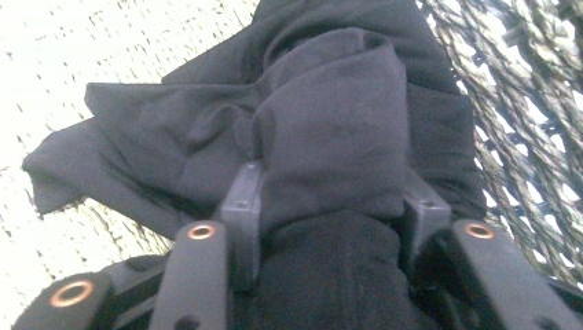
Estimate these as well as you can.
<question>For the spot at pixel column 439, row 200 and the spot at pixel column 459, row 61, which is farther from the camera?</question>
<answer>the spot at pixel column 459, row 61</answer>
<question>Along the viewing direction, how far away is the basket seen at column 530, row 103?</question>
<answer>9.2 centimetres</answer>
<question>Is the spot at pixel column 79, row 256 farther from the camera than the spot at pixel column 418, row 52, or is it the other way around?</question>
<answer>the spot at pixel column 79, row 256</answer>
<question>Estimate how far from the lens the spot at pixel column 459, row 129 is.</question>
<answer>9.9 centimetres</answer>
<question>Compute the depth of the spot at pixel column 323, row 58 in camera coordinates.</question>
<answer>9.1 centimetres</answer>
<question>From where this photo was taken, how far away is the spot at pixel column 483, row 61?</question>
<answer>9.8 centimetres</answer>
